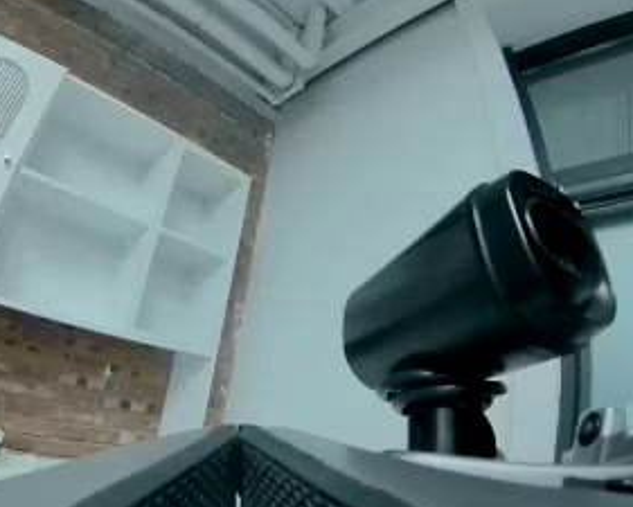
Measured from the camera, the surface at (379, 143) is 54.0 inches away.
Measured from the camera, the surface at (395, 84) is 56.4 inches away.
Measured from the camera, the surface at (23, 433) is 28.3 inches away.
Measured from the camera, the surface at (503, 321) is 4.7 inches away.
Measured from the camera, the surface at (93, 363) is 37.2 inches away.
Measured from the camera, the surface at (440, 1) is 52.2 inches away.
